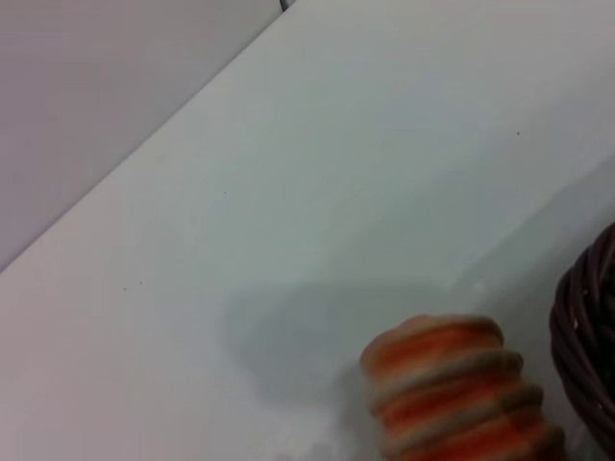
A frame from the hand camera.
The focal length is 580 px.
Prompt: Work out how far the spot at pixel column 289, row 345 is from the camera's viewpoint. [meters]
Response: roughly 0.245 m

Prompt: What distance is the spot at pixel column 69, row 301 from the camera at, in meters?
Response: roughly 0.279 m

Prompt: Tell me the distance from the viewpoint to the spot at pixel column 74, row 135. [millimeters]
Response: roughly 280 mm

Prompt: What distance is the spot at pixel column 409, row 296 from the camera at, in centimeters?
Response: roughly 24.2 cm

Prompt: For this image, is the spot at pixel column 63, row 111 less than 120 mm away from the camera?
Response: no

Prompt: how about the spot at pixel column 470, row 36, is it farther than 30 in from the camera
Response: no

